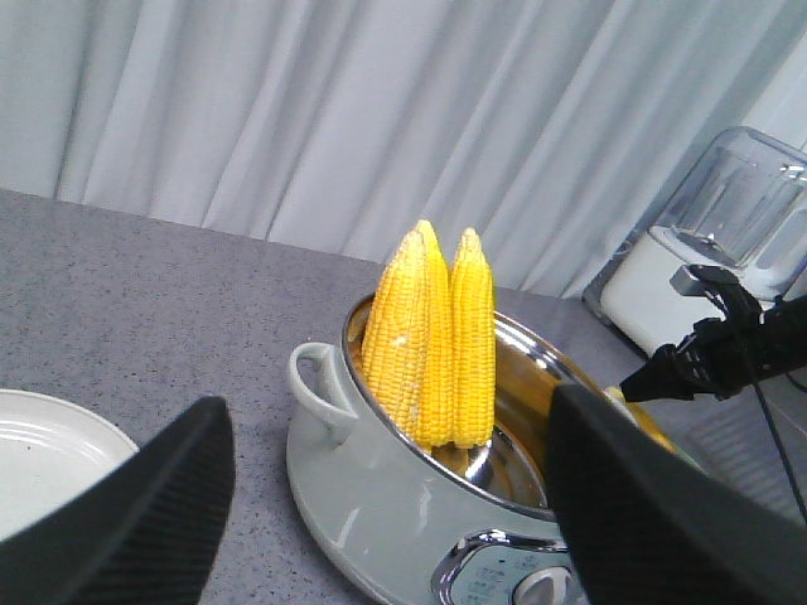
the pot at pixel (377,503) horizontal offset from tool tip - Left 3 mm.
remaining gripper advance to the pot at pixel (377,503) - 201 mm.
